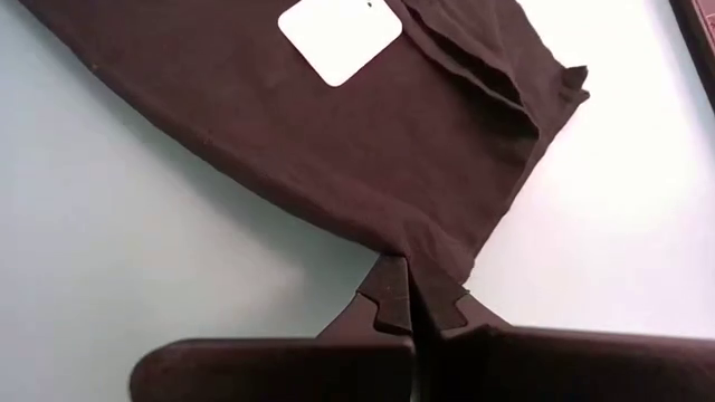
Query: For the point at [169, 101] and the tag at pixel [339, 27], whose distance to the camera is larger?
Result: tag at pixel [339, 27]
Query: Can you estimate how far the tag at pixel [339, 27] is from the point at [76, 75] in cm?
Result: 9.4
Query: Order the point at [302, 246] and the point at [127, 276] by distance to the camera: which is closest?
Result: point at [127, 276]
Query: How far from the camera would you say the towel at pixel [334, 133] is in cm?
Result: 13.4
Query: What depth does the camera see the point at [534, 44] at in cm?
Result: 20.7
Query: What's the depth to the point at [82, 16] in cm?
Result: 11.0
